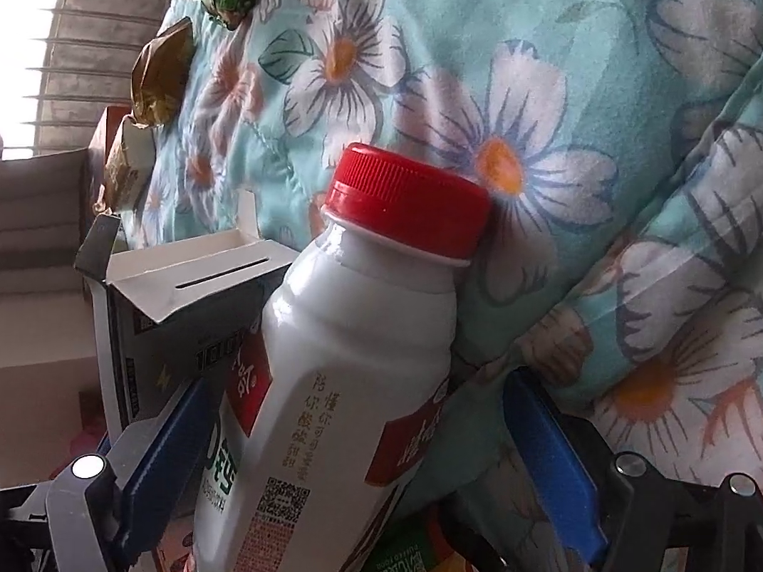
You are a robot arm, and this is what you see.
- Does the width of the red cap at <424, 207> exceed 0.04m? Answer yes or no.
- no
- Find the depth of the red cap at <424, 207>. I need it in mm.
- 96mm
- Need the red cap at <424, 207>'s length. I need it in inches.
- 1.5in
